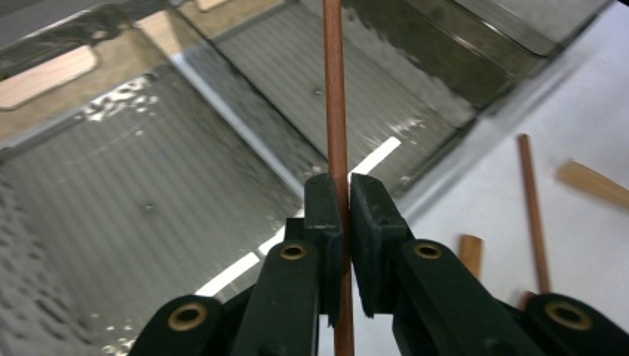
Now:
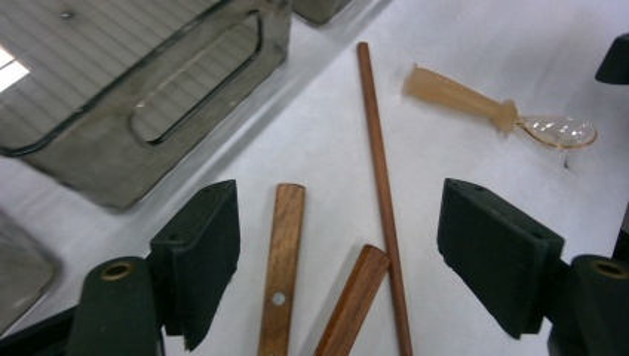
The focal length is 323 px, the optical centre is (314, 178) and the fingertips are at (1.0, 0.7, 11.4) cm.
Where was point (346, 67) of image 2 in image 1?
[509, 151]
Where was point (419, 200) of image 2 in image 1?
[566, 266]
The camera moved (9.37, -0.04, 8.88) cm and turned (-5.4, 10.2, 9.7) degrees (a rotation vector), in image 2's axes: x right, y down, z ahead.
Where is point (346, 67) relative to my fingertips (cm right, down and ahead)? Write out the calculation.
Match in image 1: (509, 151)
Lens distortion: small
Without the rotation = (509, 151) rotated by (5.4, -10.2, -9.7) degrees = (431, 98)
Shift in x = 431 − 346 = 85 px
Pixels from centre = 431 − 314 = 117 px
Depth = (focal length × move right − pixels from centre × move ahead) ÷ shift = (323 × 9.37 − 117 × 8.88) ÷ 85 = (3026.51 − 1038.96) ÷ 85 = 1987.55 ÷ 85 = 23.4 cm
Right of the camera = (x − centre x) × depth ÷ focal length = (346 − 314) × 23.4 ÷ 323 = 2.3 cm
Down from the camera = (y − centre y) × depth ÷ focal length = (67 − 178) × 23.4 ÷ 323 = -8.0 cm
From the fingertips = (right, down, depth) − fingertips = (2.3, -8.0, 23.4) − (1.0, 0.7, 11.4) = (1.3, -8.7, 12.0) cm
Would the fingertips close on that exact spot? no
